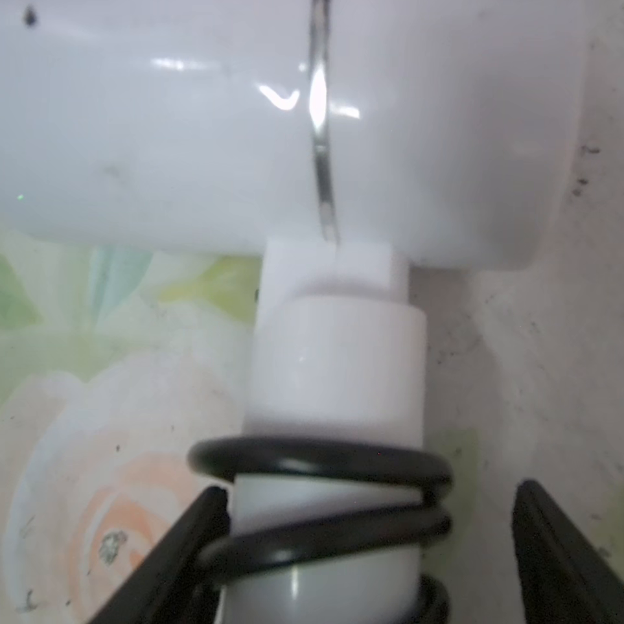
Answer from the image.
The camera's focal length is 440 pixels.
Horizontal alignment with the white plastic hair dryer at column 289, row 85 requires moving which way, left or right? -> Left!
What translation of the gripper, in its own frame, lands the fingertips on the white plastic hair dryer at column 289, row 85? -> Left 1.3 cm, up 8.0 cm, forward 0.8 cm
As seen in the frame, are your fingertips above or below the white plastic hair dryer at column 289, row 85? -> Below
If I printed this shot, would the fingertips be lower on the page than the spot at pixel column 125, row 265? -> Yes
